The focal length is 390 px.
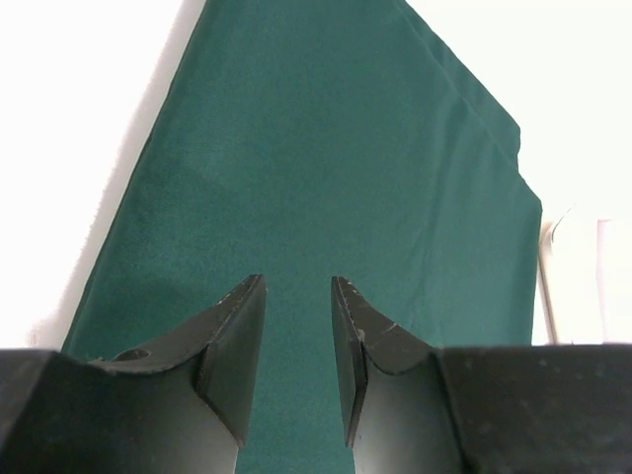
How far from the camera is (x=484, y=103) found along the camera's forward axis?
0.42 metres

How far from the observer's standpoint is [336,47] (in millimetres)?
260

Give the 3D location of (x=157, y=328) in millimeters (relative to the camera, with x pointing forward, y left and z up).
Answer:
(170, 71, -38)

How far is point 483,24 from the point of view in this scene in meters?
0.44

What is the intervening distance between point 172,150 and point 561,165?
0.64 metres

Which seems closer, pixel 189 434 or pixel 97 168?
pixel 189 434

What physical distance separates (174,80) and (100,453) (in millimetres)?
180

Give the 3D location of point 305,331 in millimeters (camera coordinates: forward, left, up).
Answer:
(233, 8, -53)

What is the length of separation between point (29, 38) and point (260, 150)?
4.25 inches

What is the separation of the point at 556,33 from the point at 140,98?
51.5 centimetres

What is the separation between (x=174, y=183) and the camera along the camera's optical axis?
0.18m

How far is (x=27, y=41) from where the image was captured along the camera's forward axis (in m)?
0.15

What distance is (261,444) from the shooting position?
205mm

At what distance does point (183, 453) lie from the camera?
2.64 inches

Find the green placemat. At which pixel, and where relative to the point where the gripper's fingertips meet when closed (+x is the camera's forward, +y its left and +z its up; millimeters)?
(327,148), offset (103, -11, 77)

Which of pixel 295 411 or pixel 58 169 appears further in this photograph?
pixel 295 411

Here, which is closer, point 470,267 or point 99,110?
point 99,110

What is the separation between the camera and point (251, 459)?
0.20 meters
